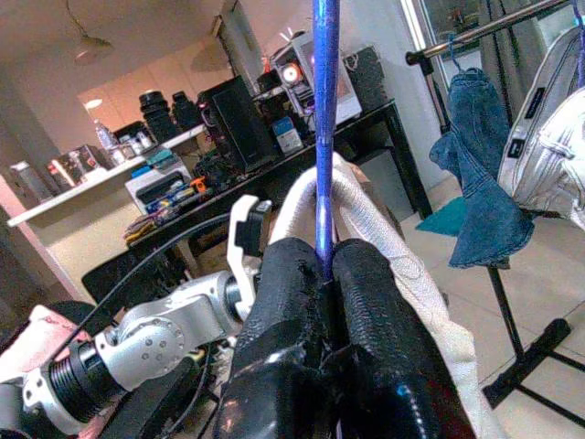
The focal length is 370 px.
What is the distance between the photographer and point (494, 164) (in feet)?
2.325

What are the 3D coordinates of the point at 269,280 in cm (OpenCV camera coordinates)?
(-0.5, 1.3, 7.4)

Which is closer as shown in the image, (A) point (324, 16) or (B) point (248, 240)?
(A) point (324, 16)

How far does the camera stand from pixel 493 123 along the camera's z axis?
724mm

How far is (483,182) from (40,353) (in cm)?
109.2

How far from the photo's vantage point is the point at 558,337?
0.954 metres

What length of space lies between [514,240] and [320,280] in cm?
61.0

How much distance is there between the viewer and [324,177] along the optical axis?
9.3cm

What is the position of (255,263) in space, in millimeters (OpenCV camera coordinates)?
(-34, 42, 320)

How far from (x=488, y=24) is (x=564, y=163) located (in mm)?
288

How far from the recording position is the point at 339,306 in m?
0.074

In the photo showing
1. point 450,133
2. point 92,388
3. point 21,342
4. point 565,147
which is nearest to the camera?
point 92,388

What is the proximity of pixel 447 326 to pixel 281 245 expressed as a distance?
0.231 ft

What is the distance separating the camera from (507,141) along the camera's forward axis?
68.1 centimetres

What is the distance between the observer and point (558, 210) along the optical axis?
0.583 meters

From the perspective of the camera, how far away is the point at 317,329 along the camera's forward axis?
0.063m

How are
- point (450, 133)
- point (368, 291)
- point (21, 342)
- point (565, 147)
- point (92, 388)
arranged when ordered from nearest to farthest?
point (368, 291) → point (92, 388) → point (565, 147) → point (450, 133) → point (21, 342)

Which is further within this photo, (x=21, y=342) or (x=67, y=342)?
(x=21, y=342)

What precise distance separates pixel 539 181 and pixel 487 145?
0.568 feet

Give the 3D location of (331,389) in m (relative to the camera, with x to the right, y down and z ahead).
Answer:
(0.006, 0.028, 0.060)

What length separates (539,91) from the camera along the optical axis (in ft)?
2.052

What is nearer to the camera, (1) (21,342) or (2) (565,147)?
(2) (565,147)

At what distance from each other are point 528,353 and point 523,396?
10.7 centimetres
